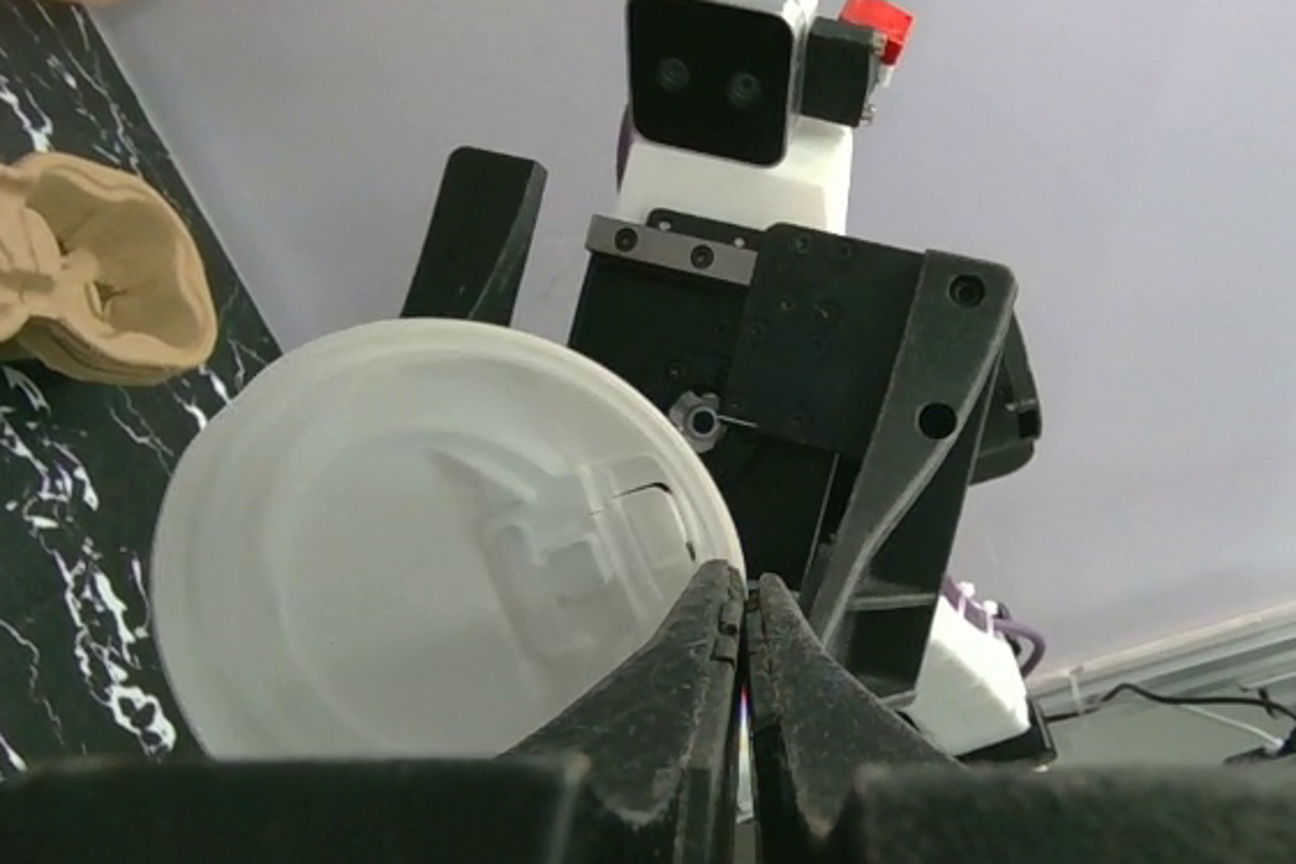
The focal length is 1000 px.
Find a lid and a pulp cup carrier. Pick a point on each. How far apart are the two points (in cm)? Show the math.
Lid: at (416, 574), depth ≈ 14.9 cm
Pulp cup carrier: at (1, 252), depth ≈ 41.6 cm
Offset in the image plane ≈ 28.8 cm
Depth offset = 41.6 − 14.9 = 26.7 cm
Total distance = √(offset in the image plane² + depth offset²) = √(28.8² + 26.7²) = 39.3 cm
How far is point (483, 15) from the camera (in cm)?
65.1
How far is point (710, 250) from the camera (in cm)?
24.9
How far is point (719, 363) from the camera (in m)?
0.253
